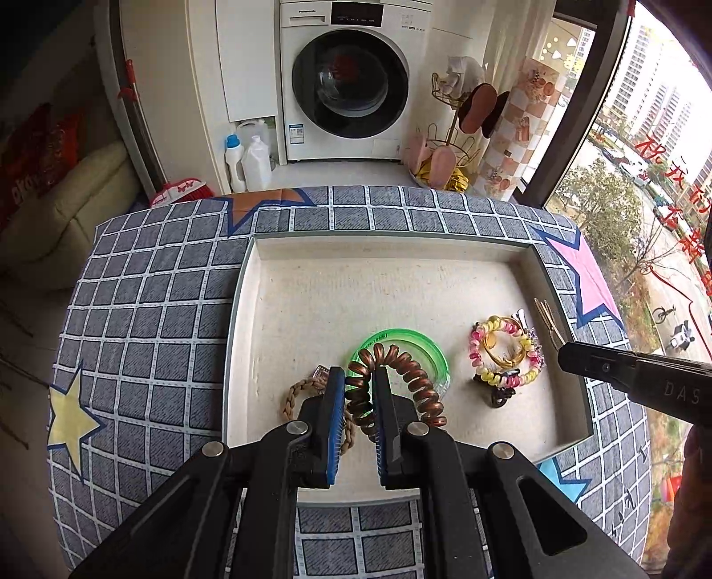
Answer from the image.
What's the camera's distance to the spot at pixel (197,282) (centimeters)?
23.7 cm.
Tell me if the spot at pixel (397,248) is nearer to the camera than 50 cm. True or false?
True.
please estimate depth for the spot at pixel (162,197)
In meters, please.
0.779 m.
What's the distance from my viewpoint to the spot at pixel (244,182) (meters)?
1.085 m.
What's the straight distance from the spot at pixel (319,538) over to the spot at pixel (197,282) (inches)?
9.8 in.
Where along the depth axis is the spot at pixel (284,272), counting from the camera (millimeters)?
247 mm.
